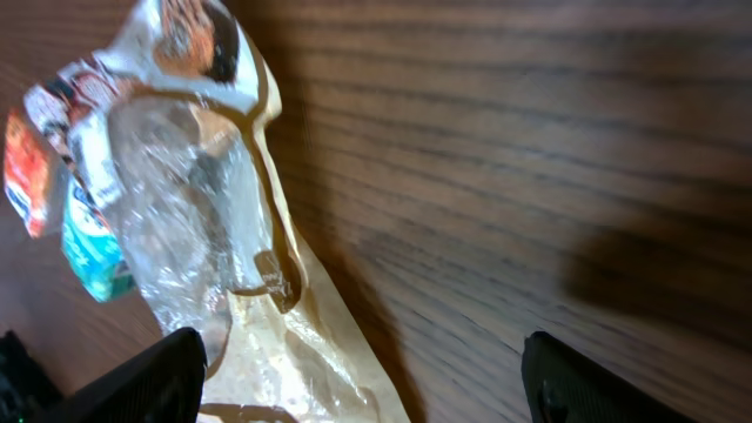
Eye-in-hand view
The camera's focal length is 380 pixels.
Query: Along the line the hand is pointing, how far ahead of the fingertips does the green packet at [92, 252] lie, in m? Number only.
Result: 0.108
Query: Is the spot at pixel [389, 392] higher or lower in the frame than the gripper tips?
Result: lower
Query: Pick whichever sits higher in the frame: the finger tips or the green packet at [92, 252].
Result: the green packet at [92, 252]
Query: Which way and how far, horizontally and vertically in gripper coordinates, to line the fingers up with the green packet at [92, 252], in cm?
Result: left: 15.7, then down: 3.7
